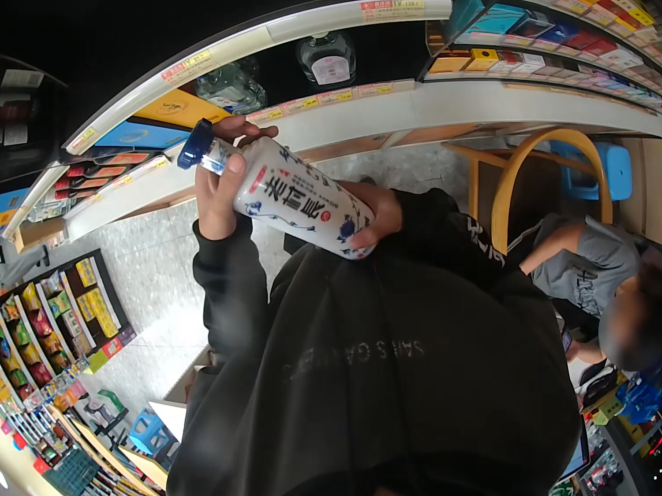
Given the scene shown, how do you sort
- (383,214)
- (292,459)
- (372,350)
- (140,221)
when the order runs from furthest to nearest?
(140,221)
(383,214)
(372,350)
(292,459)

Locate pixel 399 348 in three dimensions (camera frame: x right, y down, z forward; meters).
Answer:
(0.061, 0.089, 0.223)

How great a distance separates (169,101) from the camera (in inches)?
12.90

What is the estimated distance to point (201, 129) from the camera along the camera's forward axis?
207 millimetres

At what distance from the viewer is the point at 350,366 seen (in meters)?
0.208

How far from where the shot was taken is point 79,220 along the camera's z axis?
616mm

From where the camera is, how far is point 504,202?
62.5cm

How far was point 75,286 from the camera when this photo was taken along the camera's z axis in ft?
4.409

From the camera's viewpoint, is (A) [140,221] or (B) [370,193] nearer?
(B) [370,193]

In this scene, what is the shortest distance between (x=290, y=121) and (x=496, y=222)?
586 mm

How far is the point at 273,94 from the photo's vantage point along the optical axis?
46.7 cm

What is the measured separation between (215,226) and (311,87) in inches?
14.28

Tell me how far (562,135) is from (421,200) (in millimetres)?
618

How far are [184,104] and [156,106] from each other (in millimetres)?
52

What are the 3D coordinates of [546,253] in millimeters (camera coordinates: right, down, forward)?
(724, 15, 694)

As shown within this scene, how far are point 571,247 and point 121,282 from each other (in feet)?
8.590

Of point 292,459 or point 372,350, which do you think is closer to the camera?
point 292,459

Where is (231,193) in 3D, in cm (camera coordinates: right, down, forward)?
(-8.9, -4.9, 22.9)

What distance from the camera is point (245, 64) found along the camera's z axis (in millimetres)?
394

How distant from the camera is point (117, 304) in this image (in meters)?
1.642

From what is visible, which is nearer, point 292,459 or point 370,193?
point 292,459

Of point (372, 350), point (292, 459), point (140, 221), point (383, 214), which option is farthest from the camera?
point (140, 221)

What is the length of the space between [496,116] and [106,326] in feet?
8.203
